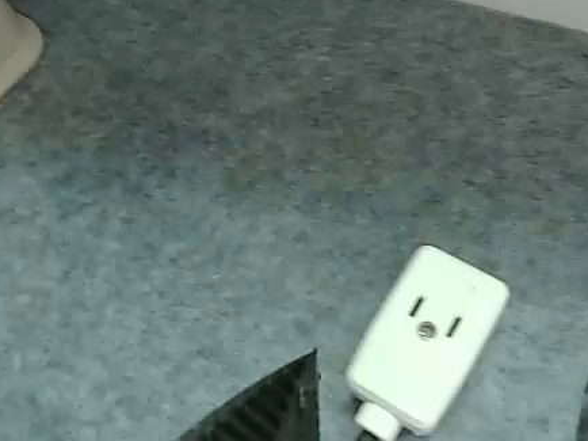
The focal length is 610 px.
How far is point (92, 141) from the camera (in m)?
0.23
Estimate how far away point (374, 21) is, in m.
0.25
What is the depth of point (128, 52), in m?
0.25
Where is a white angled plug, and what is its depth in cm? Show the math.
Location: (427, 335)
Edge pixels: (372, 432), (467, 264)
Apparent size = √((467 − 372)² + (432 − 264)²) = 193 px
Real size ≈ 5.6 cm
Depth = focal length × real size / apparent size = 610 × 5.6 / 193 = 17.7 cm
